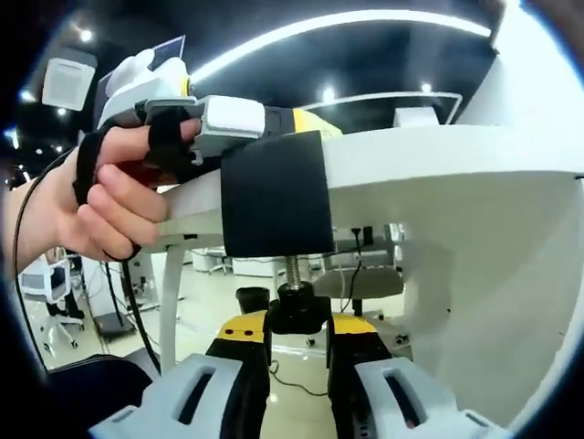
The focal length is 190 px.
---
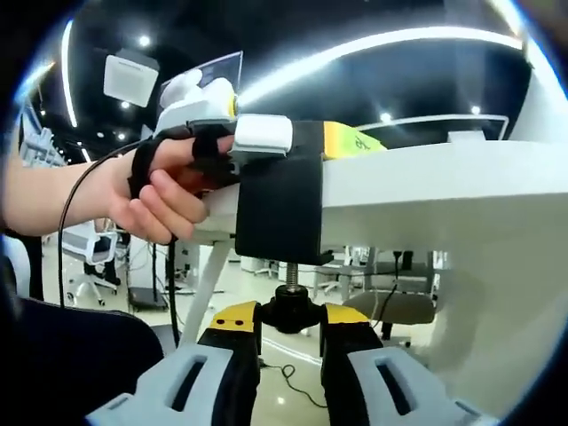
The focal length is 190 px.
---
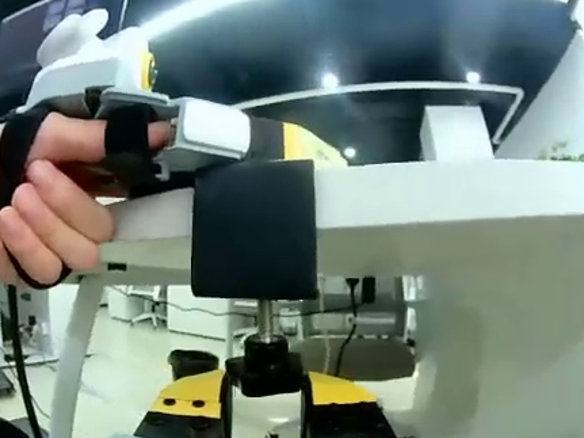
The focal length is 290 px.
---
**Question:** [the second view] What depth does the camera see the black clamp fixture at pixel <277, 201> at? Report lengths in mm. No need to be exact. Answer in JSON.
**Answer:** {"result_mm": 94}

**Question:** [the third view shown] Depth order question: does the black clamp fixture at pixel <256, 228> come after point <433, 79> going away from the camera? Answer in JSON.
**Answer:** {"result": false}

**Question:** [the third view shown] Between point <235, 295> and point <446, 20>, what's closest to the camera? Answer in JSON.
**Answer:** {"result": "point <235, 295>"}

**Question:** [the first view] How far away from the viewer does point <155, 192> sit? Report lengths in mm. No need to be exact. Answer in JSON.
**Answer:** {"result_mm": 101}

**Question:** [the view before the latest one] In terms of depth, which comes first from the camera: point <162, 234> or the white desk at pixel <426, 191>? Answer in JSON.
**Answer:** {"result": "white desk at pixel <426, 191>"}

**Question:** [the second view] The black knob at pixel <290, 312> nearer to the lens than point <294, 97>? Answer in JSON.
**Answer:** {"result": true}

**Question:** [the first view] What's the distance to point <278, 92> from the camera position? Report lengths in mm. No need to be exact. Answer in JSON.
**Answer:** {"result_mm": 2558}

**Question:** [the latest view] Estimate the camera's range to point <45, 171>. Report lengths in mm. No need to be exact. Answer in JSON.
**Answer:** {"result_mm": 92}

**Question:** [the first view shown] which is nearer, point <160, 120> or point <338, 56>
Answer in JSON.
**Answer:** {"result": "point <160, 120>"}

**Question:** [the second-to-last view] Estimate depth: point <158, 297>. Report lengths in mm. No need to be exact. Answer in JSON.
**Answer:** {"result_mm": 1283}

